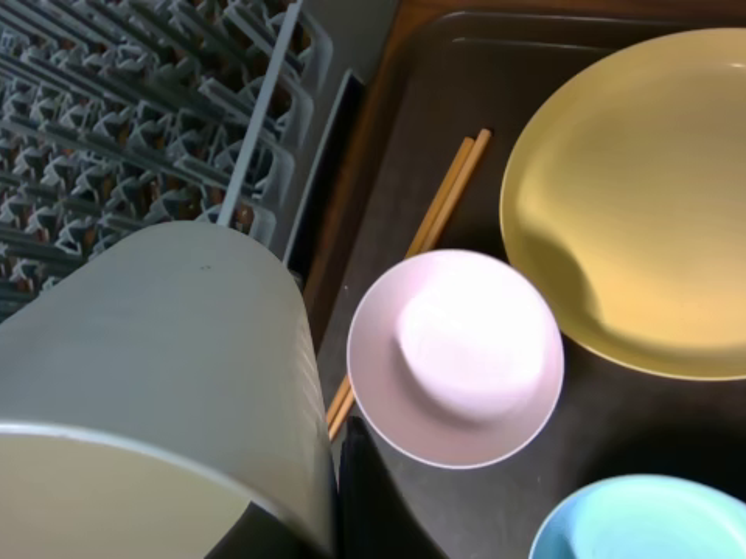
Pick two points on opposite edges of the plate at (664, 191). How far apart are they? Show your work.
Actual span ≈ 18.2 cm
Edges: (662, 38), (662, 374)
Apparent span = 374 − 38 = 336 px
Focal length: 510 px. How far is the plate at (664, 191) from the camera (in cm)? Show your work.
Distance = focal length × actual span / apparent span = 510 × 18.2 / 336 = 27.6 cm
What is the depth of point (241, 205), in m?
0.306
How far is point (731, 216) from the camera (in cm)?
26.5
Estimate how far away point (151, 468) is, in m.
0.116
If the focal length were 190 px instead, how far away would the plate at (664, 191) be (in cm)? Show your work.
Distance = focal length × actual span / apparent span = 190 × 18.2 / 336 = 10.3 cm
